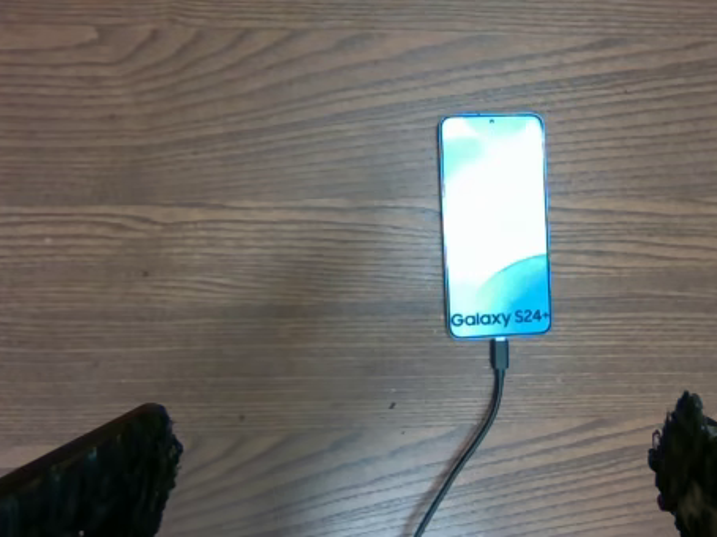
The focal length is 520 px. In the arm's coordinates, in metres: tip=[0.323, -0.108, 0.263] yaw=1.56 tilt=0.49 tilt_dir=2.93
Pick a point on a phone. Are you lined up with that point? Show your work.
Phone: pixel (493, 163)
Where the gripper would land: (382, 311)
Gap right in the image: about 0.077 m
Gap up in the image: about 0.105 m
Image right, in the arm's axes = (cos(yaw), sin(yaw)) = (cos(1.56), sin(1.56)) = (0.011, 1.000)
Image up, in the arm's axes = (-sin(yaw), cos(yaw)) = (-1.000, 0.011)
Move = gap right * image right + gap up * image up = 0.077 * (0.011, 1.000) + 0.105 * (-1.000, 0.011) = (-0.104, 0.078) m
Goal = tip + move = (0.323, -0.108) + (-0.104, 0.078) = (0.219, -0.030) m
Distance to move = sqrt((-0.104)^2 + 0.078^2) = 0.130 m
Lined up (within 0.02 m)? 0.130 >= 0.02, so no
